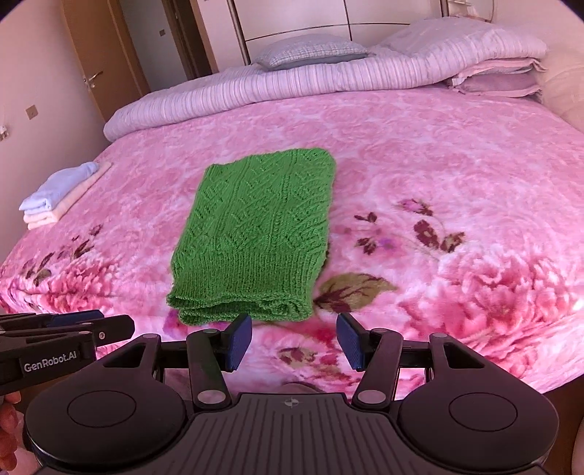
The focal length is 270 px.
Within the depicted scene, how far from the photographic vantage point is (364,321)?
25.8 centimetres

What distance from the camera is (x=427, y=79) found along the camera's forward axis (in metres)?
0.705

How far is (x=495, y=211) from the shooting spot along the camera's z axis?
0.308m

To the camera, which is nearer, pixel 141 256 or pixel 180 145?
pixel 141 256

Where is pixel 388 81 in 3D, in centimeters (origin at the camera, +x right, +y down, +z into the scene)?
(33.1, -57.9, 73.8)

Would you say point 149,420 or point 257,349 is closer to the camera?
point 149,420

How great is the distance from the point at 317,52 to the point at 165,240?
872mm

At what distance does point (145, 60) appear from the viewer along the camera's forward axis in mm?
2429

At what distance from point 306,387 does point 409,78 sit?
0.944 m

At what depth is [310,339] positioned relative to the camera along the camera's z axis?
265 mm

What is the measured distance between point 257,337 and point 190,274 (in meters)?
0.099

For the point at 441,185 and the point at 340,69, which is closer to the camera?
the point at 441,185

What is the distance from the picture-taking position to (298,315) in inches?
10.29

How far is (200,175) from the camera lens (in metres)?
0.566

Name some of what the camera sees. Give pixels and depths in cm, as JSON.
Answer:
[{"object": "wooden door", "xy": [106, 62], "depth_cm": 141.3}]

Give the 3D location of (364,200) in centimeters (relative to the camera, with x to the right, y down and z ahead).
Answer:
(10.6, -7.8, 37.8)

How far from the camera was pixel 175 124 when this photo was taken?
96.2 cm

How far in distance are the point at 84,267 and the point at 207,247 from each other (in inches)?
12.27
